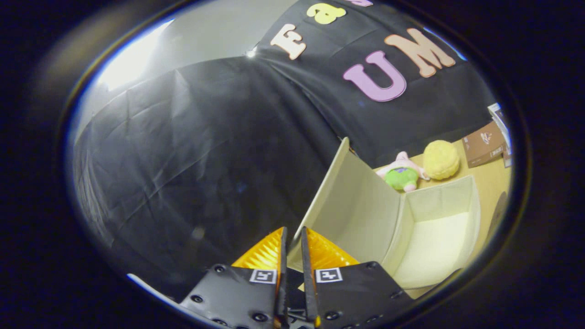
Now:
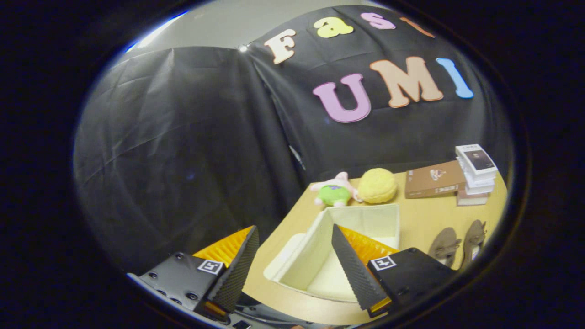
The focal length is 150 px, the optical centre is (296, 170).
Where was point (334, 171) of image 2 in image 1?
[390, 153]
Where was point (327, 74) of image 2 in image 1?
[350, 58]
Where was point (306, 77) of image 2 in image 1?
[330, 65]
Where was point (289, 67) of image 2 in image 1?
[307, 59]
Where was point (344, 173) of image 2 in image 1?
[403, 153]
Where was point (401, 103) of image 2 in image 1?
[430, 72]
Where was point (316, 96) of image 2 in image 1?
[348, 81]
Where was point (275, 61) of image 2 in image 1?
[291, 57]
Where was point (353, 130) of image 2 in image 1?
[395, 107]
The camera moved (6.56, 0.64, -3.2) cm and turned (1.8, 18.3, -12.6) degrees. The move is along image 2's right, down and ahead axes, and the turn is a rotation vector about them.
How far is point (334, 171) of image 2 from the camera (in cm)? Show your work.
In image 1: (390, 153)
Lens distortion: too large to triangulate
Depth: about 106.0 cm
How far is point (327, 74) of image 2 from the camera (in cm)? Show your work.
In image 1: (350, 58)
Lens distortion: too large to triangulate
Depth: about 72.5 cm
